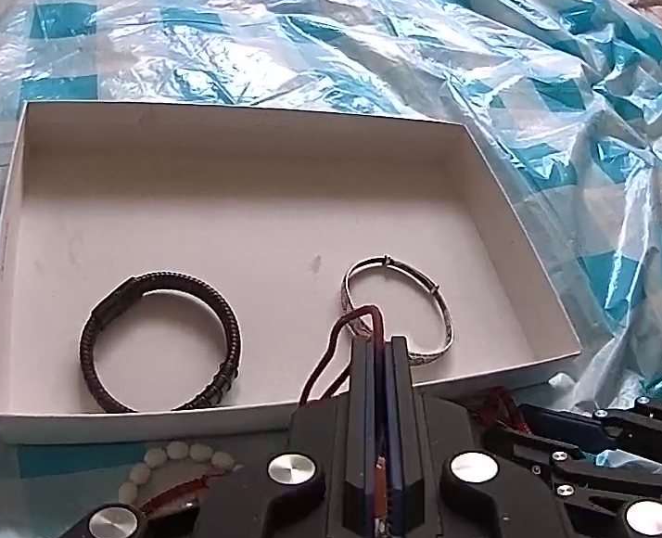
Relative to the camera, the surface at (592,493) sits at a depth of 20.4 cm.
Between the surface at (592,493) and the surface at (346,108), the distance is 31.7 cm.
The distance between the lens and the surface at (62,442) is 21.3 cm.
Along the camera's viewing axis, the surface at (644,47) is 64.2 cm out.
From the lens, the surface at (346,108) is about 41.8 cm away.
